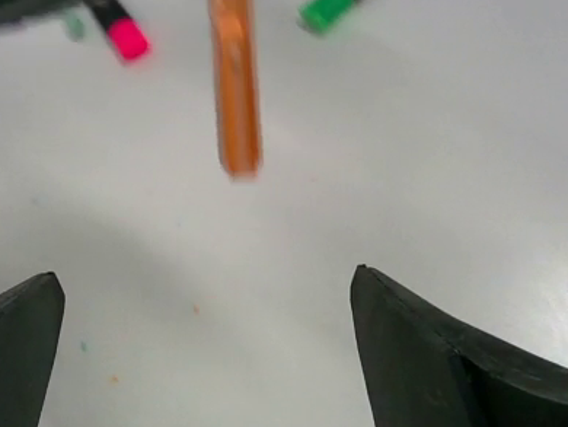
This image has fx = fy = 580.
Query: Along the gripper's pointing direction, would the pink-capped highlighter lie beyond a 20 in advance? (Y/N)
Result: N
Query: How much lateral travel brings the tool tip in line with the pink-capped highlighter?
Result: left 2.9 in
